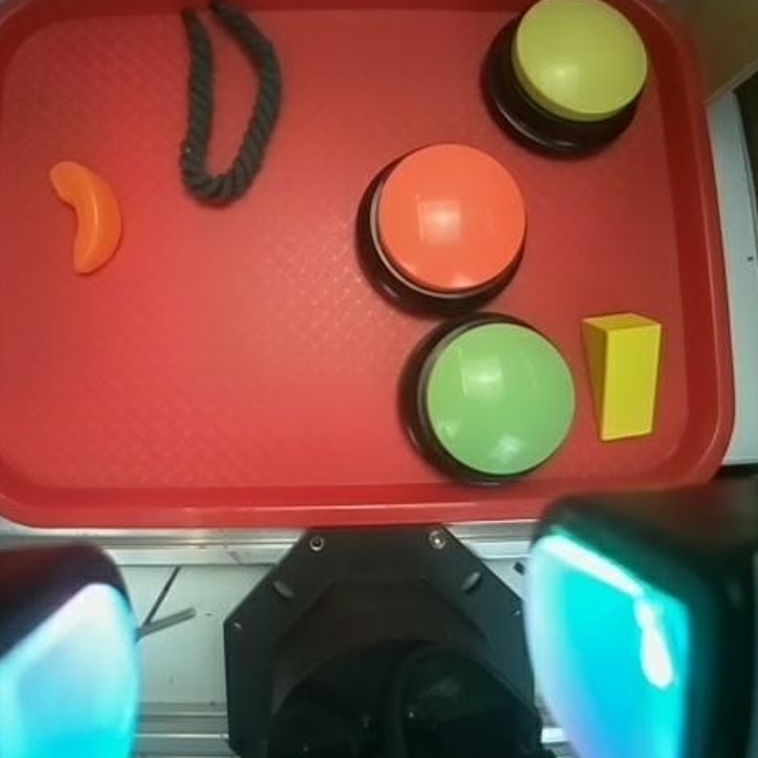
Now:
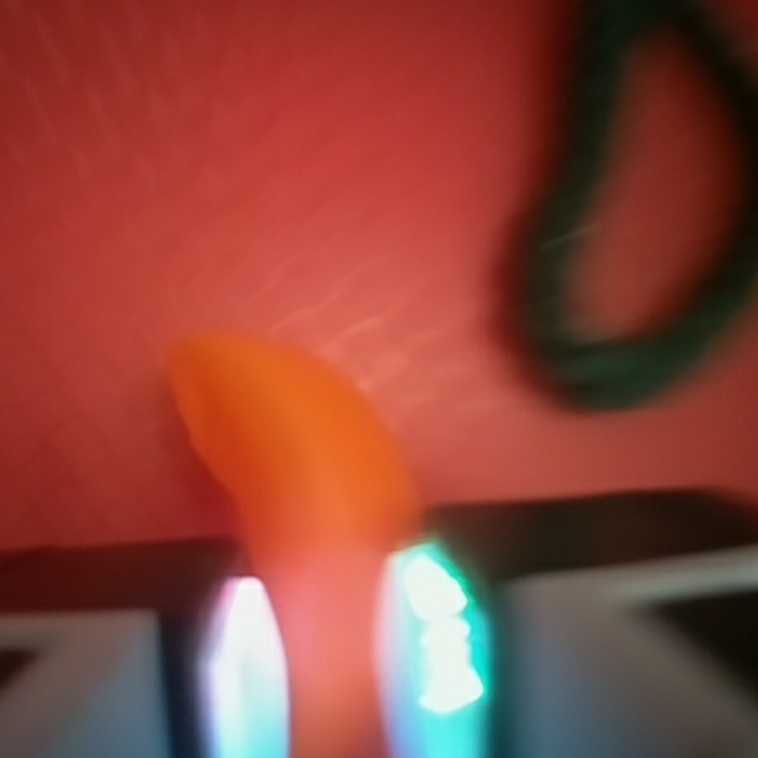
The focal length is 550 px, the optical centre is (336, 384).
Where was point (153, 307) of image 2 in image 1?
[68, 160]
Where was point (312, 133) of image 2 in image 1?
[112, 95]
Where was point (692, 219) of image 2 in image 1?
[260, 93]
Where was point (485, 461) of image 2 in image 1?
[184, 193]
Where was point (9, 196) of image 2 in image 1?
[20, 135]
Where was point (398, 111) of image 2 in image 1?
[140, 80]
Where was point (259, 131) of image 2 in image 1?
[94, 98]
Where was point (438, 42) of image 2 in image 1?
[152, 52]
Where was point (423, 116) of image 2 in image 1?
[149, 80]
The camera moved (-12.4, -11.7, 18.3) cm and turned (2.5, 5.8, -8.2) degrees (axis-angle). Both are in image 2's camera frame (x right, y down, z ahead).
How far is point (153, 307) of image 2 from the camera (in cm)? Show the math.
In image 1: (68, 160)
Lens distortion: too large to triangulate
Depth by eye ≈ 9.6 cm
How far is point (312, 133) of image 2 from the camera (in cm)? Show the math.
In image 1: (112, 95)
Lens distortion: too large to triangulate
Depth by eye ≈ 10.1 cm
